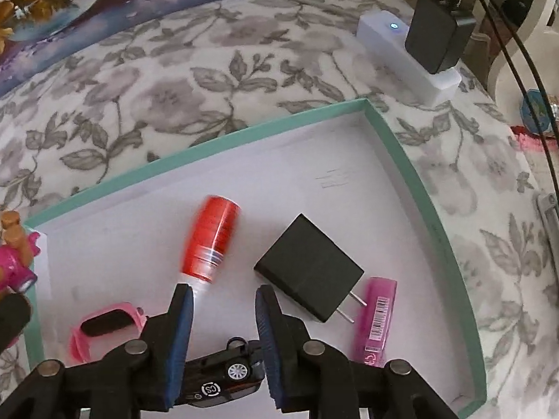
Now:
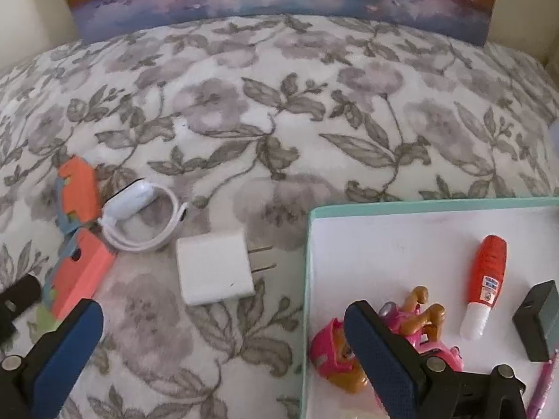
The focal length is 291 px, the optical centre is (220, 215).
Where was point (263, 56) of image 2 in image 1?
[41, 106]
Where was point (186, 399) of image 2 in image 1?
[7, 369]
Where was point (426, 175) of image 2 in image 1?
[137, 156]
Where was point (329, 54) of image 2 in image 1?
[82, 82]
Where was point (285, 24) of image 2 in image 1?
[65, 66]
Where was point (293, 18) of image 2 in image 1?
[72, 57]
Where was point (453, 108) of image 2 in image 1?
[188, 75]
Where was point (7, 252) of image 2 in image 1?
out of view
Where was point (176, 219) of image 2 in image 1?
out of view
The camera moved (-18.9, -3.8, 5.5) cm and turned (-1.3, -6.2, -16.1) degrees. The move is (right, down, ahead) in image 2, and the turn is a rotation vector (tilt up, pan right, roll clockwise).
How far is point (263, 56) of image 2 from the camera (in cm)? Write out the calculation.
Same point in image 1: (41, 106)
Lens distortion: too large to triangulate
Estimated depth ≈ 26.1 cm
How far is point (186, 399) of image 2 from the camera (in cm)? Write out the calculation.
Same point in image 1: (7, 369)
Lens distortion: too large to triangulate
Estimated depth ≈ 16.1 cm
